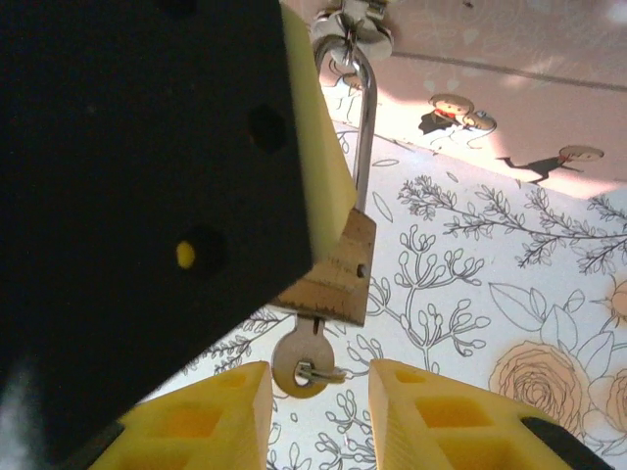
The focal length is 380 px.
1. If I'm looking through this camera, how far away is the spot at pixel (578, 242)?
about 6.2 inches
2. Okay, the spot at pixel (380, 206) versus the padlock near (333, 268): which one's closer to the camera?
the padlock near (333, 268)
3. Between the spot at pixel (290, 158) and the key near (302, 365), what's closest to the camera?
the spot at pixel (290, 158)
4. Which sits further from the lens, the spot at pixel (265, 56) or the spot at pixel (508, 276)?
the spot at pixel (508, 276)
5. Length of the straight line joining the key near (302, 365) and the padlock near (333, 268)?
about 0.9 inches
